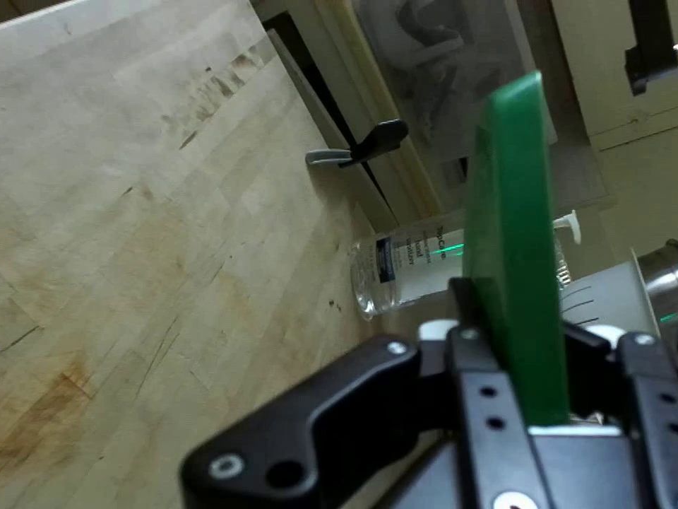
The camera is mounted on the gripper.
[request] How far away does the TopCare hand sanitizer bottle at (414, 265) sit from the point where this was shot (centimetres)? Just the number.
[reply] 59.1
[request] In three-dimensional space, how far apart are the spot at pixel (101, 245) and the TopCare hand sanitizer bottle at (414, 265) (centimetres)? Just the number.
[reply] 34.8
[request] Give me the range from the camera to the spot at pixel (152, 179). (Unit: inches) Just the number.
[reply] 15.2
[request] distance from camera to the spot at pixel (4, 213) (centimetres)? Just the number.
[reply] 28.6
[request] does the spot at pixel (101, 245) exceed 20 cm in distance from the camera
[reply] Yes
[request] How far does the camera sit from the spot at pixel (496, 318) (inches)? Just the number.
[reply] 4.9
